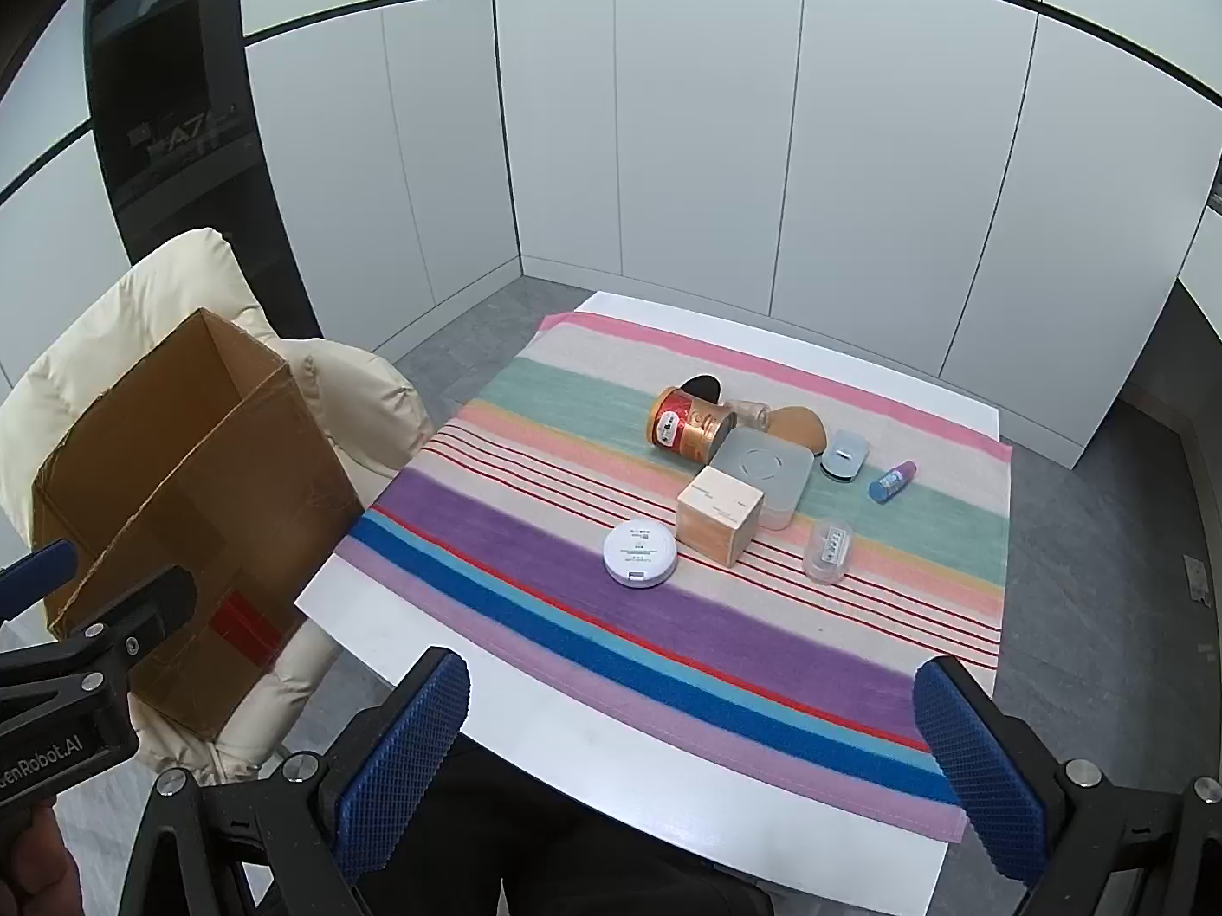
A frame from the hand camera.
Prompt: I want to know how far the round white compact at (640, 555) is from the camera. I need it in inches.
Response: 15.6

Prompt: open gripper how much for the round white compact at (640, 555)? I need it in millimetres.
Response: 57

